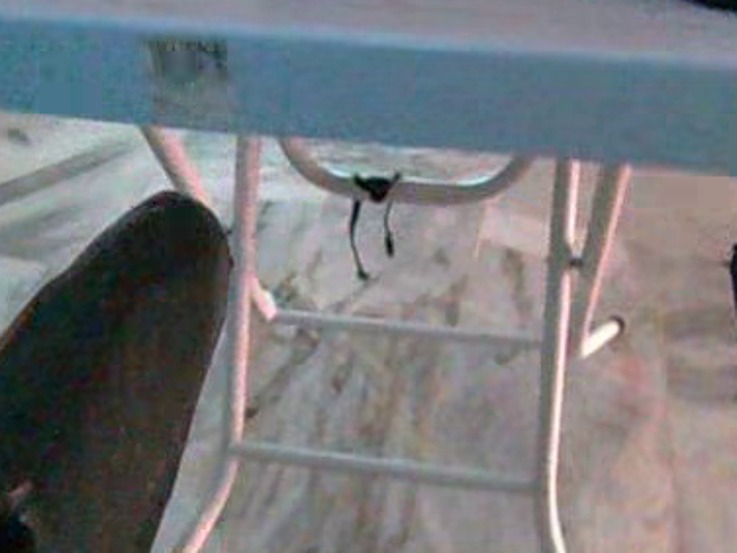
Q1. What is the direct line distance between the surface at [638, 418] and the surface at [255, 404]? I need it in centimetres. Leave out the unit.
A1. 51.1

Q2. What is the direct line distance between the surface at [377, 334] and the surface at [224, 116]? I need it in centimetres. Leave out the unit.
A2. 92.2

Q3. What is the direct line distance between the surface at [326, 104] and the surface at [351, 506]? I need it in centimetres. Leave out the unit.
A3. 77.7

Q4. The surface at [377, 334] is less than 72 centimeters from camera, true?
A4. no

